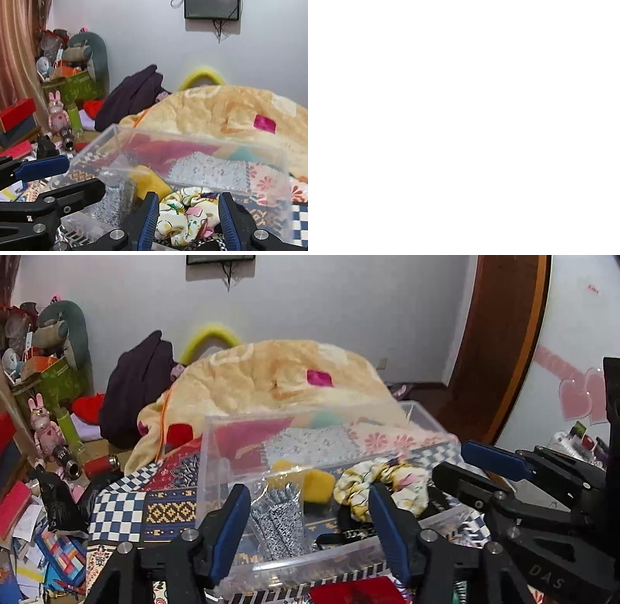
How far does the crinkled floral scrunchie at (183, 219) lie from the point of view of this shot? No need to be exact. Tell me briefly. -> Estimated at 0.14 m.
depth from camera for the point at (251, 57)
No need to be exact. Tell me briefly. -> Close to 1.25 m.
How big is the depth gap between the point at (115, 78) and the point at (179, 79)? No need to be exact. Tell me briefly. -> 0.24 m behind.
Looking at this photo, is the point at (207, 147) or the point at (298, 96) farther from where the picture was taken? Answer in a sentence. -> The point at (298, 96), it's more distant.
Is the point at (294, 46) further back in the scene than the point at (263, 189)? -> Yes
Please estimate how far the crinkled floral scrunchie at (183, 219) lies from the point at (207, 147). No need to be exact. Tell me briefly. -> Somewhere around 0.12 m.
Can you estimate how far the point at (294, 46) is from the point at (263, 189)? No need to be exact. Tell me briefly. -> ~1.37 m
